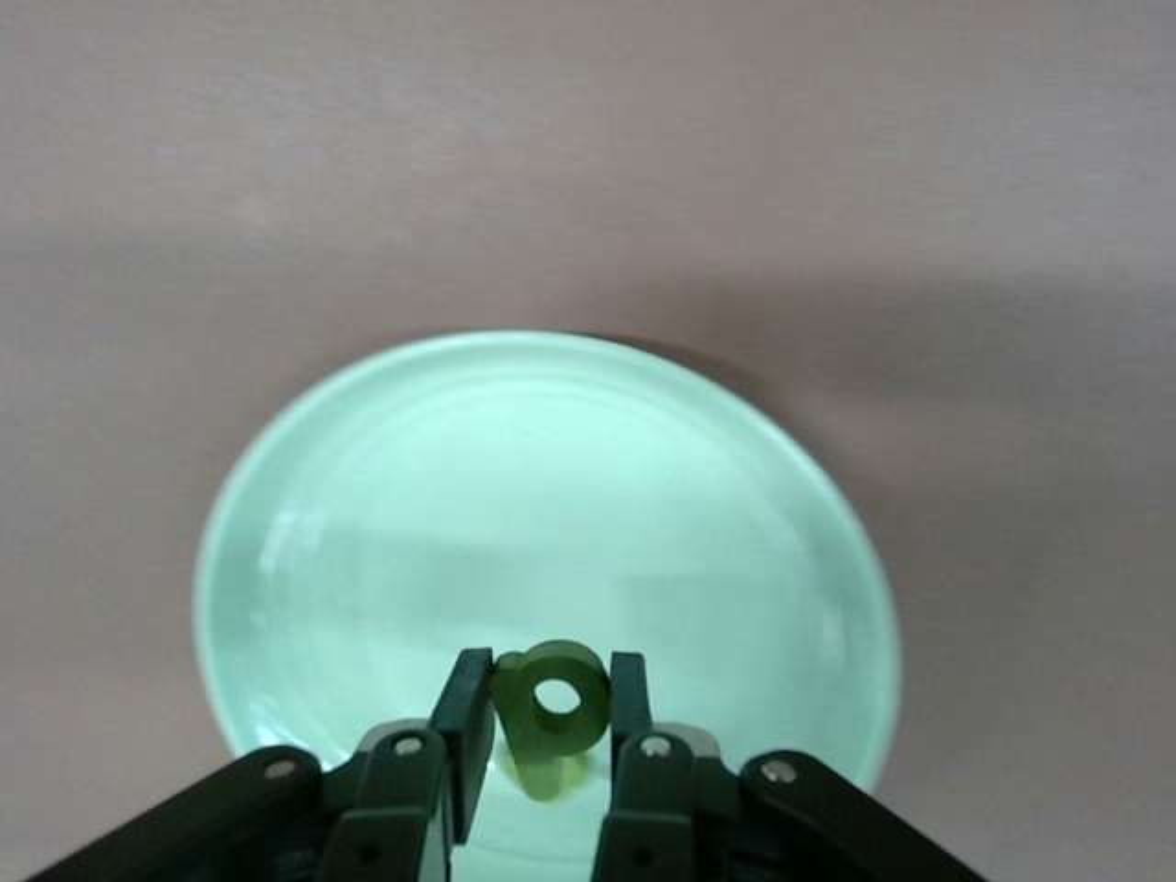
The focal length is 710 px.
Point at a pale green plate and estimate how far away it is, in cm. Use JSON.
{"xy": [504, 491], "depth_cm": 21.2}
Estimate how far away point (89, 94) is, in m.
0.194
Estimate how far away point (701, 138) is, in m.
0.184
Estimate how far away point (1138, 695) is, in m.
0.217
